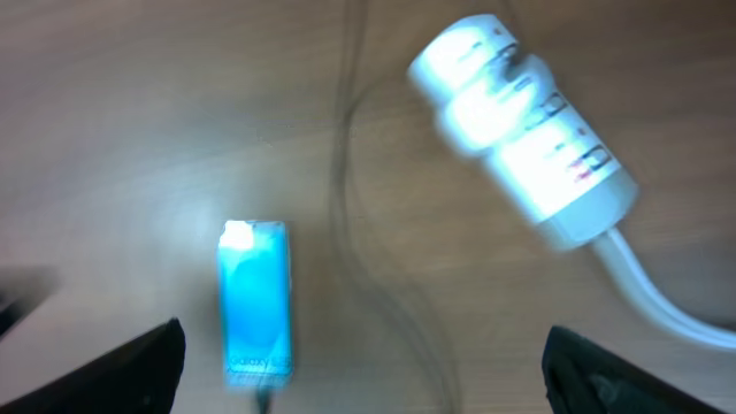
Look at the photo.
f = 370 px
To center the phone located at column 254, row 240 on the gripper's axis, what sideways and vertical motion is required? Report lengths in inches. 4.2 inches left, 4.3 inches down.
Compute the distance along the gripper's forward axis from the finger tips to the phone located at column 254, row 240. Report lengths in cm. 24.0 centimetres.
